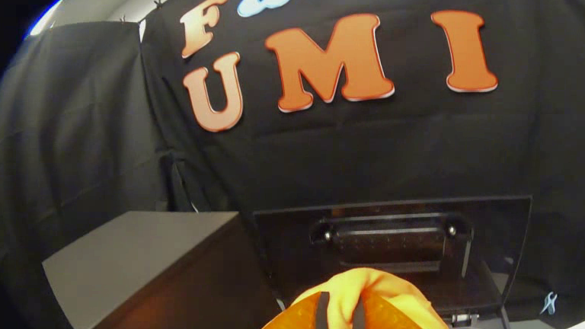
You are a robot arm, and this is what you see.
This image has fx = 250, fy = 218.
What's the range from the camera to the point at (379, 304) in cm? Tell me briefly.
Somewhere near 10.5 centimetres.

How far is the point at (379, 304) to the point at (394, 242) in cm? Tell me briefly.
24.0 centimetres

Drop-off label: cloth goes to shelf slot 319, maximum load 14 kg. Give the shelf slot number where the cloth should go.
Shelf slot 319

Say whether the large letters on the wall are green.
No, the large letters are orange.

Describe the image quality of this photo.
The photo looks somewhat soft and grainy, with wide-angle distortion.

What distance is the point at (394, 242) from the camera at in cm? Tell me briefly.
31.9 centimetres.

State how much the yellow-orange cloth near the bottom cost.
I can't tell what the cloth cost from a photo.

